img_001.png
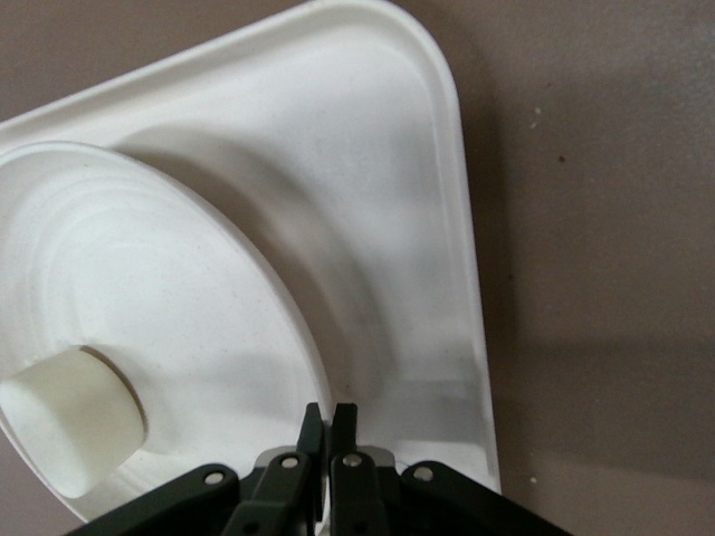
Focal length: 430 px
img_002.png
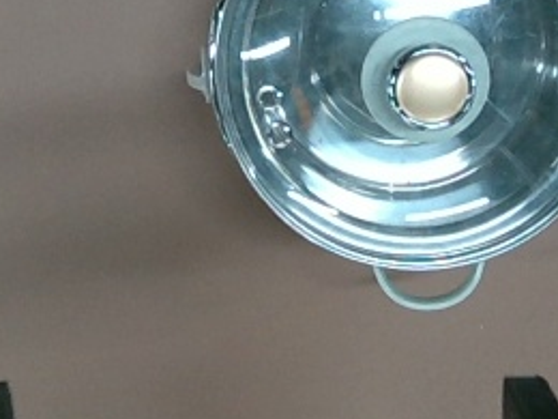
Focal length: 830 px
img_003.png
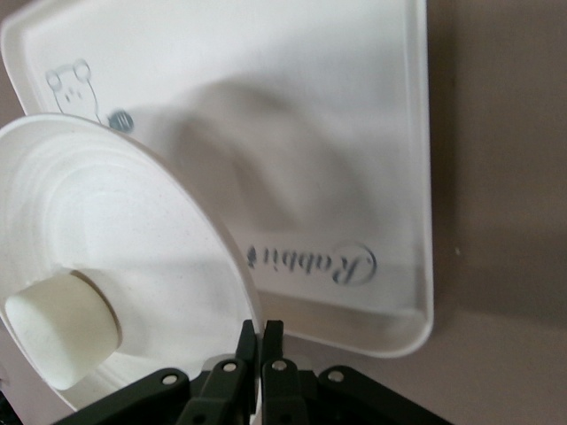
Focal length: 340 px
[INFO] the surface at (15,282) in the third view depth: 8.8 inches.
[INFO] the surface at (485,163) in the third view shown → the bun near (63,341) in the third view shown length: 9.1 inches.
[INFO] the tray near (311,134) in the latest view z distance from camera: 6.7 inches.
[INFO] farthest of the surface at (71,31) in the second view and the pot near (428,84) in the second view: The surface at (71,31) in the second view.
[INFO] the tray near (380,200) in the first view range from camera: 5.5 inches.
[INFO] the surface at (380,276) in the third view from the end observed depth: 5.8 inches.
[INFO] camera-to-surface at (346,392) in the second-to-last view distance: 27.0 inches.
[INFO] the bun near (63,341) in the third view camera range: 7.5 inches.
